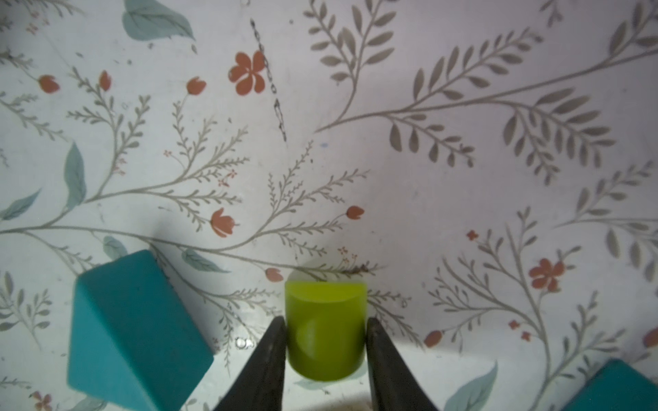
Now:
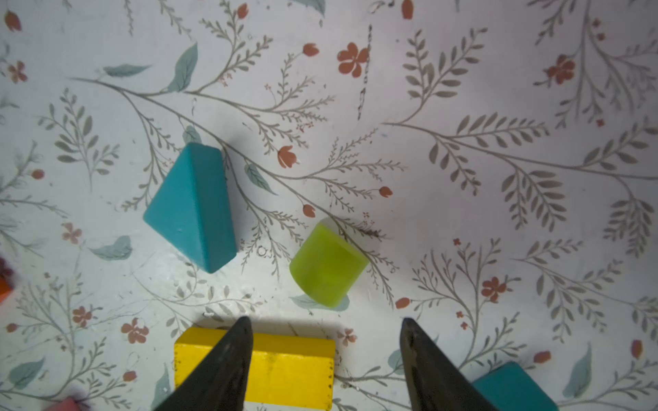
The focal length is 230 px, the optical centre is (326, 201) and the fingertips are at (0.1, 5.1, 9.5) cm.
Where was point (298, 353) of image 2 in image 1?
out of view
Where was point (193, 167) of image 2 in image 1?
[98, 299]
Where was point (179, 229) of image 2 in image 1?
[111, 384]
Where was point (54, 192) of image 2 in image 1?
[9, 366]
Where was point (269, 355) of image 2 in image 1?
out of view
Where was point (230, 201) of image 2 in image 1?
[183, 301]
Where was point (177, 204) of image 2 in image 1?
[97, 353]
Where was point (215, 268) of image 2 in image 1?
[183, 398]
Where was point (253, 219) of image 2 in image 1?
[216, 310]
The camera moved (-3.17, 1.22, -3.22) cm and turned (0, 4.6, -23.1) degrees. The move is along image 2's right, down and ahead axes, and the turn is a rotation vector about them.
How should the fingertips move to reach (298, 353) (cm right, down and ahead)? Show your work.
Same point in image 1: out of view, so can't triangulate
Estimated depth ≈ 12.5 cm
Right of the camera ≈ -1.5 cm
Down from the camera ≈ 7.7 cm
From the fingertips = (right, down, depth) - fingertips = (-1.5, 7.7, 12.5) - (0.1, 5.1, 9.5) = (-1.6, 2.6, 3.0) cm
If I closed now, would that point be between the fingertips? no
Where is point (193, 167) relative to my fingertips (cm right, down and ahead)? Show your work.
Same point in image 1: (98, 299)
Lens distortion: small
Corrected for the turn = (98, 299) rotated by (0, -4.6, 23.1) degrees = (35, 198)
Shift in x = 35 - 193 = -158 px
Pixels from centre = 35 - 326 = -291 px
Depth = (focal length × move right - pixels from centre × move ahead) / shift = (230 × (-3.17) - (-291) × (-3.22)) / (-158) = (-729.1 - 937.02) / (-158) = -1666.12 / (-158) = 10.5 cm
Right of the camera ≈ -6.0 cm
Down from the camera ≈ -1.4 cm
From the fingertips = (right, down, depth) - fingertips = (-6.0, -1.4, 10.5) - (0.1, 5.1, 9.5) = (-6.1, -6.5, 1.0) cm
If I closed now, would that point be between the fingertips? no
